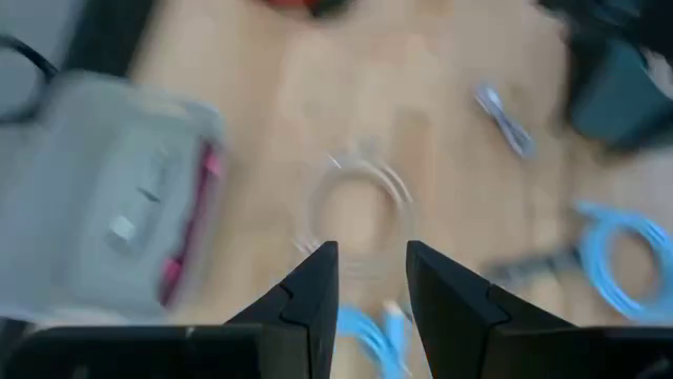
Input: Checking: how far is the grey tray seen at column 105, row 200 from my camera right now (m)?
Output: It's roughly 0.339 m from the lens.
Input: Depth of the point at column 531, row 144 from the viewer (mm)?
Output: 432 mm.
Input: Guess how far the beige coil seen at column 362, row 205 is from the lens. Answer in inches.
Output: Estimated at 15.1 in.
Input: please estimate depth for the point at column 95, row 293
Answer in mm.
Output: 316 mm from the camera.
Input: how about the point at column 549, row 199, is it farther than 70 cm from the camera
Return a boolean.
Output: false
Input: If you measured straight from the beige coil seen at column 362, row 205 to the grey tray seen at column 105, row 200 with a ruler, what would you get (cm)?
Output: My estimate is 26.4 cm.
